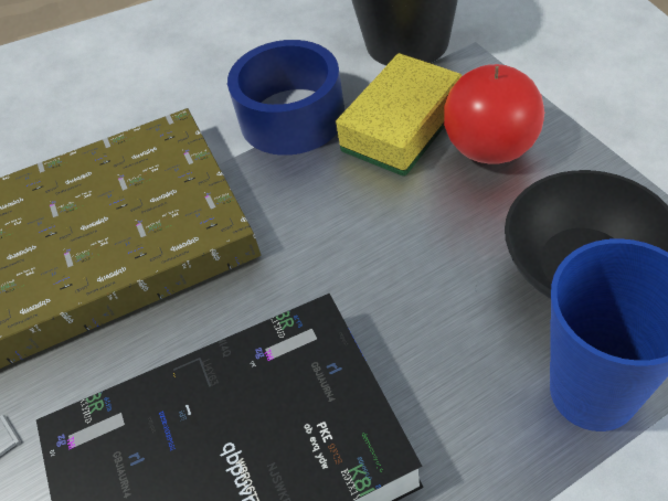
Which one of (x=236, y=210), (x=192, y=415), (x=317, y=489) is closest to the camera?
(x=317, y=489)

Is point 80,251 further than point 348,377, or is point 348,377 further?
point 80,251

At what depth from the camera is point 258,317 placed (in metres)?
0.512

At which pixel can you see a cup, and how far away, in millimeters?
(622,321), 425 millimeters

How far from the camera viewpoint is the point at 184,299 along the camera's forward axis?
1.736 ft

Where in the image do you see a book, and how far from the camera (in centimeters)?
(236, 433), 42.1 centimeters

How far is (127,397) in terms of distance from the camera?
0.445 m

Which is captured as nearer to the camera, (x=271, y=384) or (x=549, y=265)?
(x=271, y=384)

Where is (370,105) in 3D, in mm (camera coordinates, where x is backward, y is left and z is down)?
(-583, -30, -119)

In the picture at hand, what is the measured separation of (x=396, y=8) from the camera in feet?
1.963

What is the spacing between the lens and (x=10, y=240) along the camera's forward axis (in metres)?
0.547

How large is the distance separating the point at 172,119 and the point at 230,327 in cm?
20.2

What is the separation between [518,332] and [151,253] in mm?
266

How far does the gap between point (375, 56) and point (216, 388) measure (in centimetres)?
36.7

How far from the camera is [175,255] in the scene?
518mm

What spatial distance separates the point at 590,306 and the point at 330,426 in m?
0.172

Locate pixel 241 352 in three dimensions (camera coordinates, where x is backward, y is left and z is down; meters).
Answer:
(-0.454, 0.058, 0.065)

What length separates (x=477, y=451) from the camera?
43.1 cm

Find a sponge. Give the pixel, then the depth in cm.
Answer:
(396, 114), 57.3 cm

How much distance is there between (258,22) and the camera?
2.401 ft
